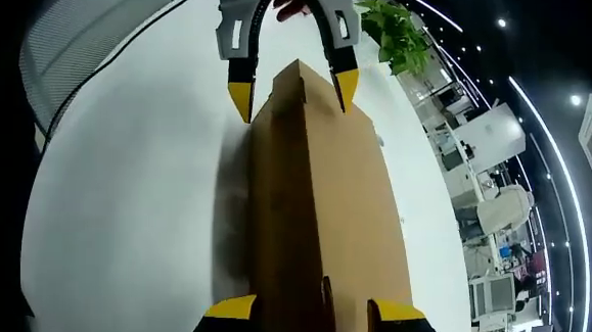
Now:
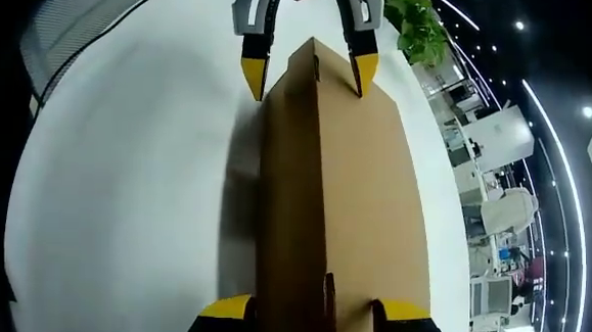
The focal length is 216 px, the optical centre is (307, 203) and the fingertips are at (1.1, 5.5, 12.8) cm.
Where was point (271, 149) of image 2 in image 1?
[260, 167]
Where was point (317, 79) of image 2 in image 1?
[304, 101]
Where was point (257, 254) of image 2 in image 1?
[250, 264]
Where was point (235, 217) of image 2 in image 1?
[227, 231]
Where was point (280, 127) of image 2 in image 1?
[269, 145]
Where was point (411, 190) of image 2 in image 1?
[390, 203]
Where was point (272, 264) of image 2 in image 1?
[267, 270]
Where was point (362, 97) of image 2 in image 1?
[345, 113]
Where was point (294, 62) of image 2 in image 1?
[280, 84]
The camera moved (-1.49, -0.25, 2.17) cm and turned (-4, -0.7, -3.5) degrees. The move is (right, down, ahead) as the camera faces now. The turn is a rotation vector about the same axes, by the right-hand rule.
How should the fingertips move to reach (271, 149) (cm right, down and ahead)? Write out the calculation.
In image 1: (260, 167)
Lens distortion: small
Corrected for the turn = (260, 167) rotated by (4, 0.7, 3.5) degrees = (265, 149)
Disparity in x = 265 - 271 = -6 px, too small to triangulate
Depth ≈ 18.7 cm
Right of the camera ≈ -3.2 cm
Down from the camera ≈ -4.8 cm
From the fingertips = (right, down, depth) - fingertips = (-3.2, -4.8, 18.7) - (1.1, 5.5, 12.8) = (-4.3, -10.3, 5.9) cm
Between the fingers? no
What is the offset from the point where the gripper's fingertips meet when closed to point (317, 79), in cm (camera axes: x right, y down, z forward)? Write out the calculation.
In image 1: (304, 101)
Lens distortion: too large to triangulate
Depth ≈ 14.7 cm
Right of the camera ≈ 0.8 cm
Down from the camera ≈ -9.6 cm
From the fingertips = (right, down, depth) - fingertips = (0.8, -9.6, 14.7) - (1.1, 5.5, 12.8) = (-0.3, -15.1, 1.9) cm
Between the fingers? no
